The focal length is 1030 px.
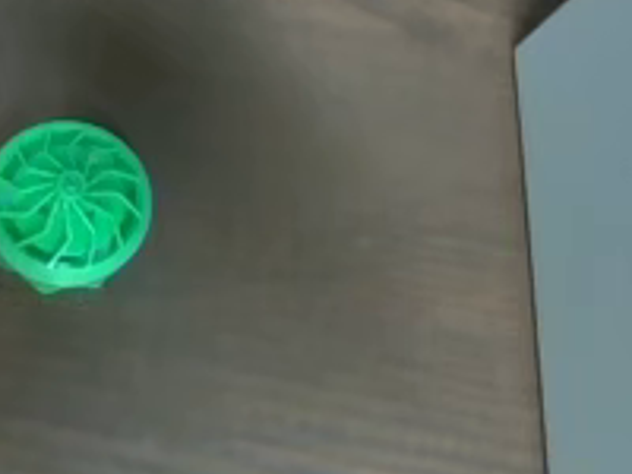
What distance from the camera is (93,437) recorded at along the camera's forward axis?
1.035 feet

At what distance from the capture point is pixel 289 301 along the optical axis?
34.7cm

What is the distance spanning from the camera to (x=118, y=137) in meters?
0.34

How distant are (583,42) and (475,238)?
7.7 centimetres

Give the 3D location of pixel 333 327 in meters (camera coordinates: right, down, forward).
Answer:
(0.005, 0.030, 0.350)

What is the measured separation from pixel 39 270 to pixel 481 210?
163 mm

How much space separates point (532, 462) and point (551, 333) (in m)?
0.04

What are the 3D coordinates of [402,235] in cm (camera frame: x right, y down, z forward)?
(2.9, -0.1, 36.7)

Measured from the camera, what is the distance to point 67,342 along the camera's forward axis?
0.32 m

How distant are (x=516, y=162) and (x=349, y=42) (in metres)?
0.08

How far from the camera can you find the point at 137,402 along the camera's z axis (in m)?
0.32

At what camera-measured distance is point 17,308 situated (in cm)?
31.8

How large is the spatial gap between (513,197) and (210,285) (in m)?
0.12

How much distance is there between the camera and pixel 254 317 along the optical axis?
0.34 metres

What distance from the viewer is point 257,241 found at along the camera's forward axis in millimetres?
349

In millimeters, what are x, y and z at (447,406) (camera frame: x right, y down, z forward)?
(42, 56, 355)

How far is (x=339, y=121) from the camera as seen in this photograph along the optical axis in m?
0.37

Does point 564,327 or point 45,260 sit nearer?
point 45,260

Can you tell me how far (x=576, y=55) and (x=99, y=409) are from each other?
19.7cm
